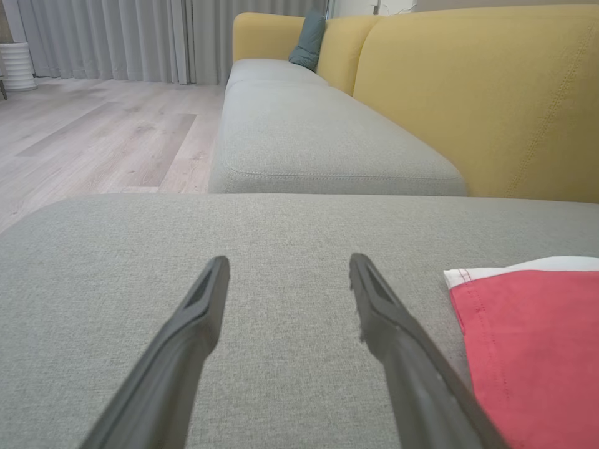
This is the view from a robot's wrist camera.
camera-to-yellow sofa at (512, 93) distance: 63 centimetres
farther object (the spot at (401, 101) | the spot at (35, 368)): the spot at (401, 101)
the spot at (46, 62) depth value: 306 centimetres
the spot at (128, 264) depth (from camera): 27 centimetres
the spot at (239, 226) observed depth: 34 centimetres
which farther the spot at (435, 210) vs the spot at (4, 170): the spot at (4, 170)
